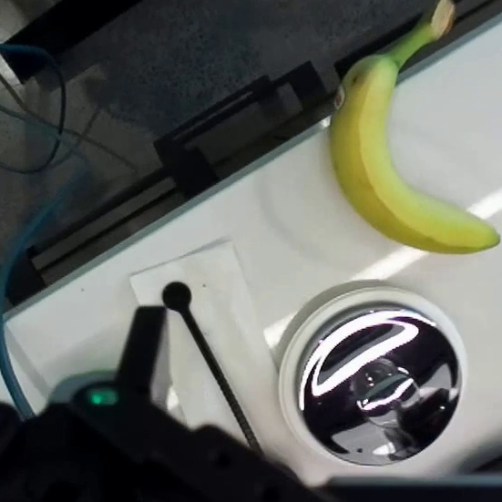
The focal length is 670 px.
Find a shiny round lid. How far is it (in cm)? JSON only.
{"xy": [380, 363], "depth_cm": 50.4}
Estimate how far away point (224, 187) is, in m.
0.495
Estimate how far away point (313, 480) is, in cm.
54.6
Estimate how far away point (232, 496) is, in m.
0.085
